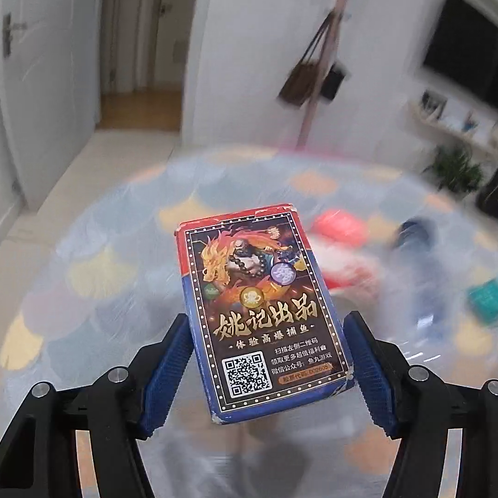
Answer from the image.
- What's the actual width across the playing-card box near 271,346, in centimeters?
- About 5.7cm, judging by the image.
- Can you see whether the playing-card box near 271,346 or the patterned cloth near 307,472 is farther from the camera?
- The patterned cloth is more distant.
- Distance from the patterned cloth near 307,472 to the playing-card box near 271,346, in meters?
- Roughly 0.104m.
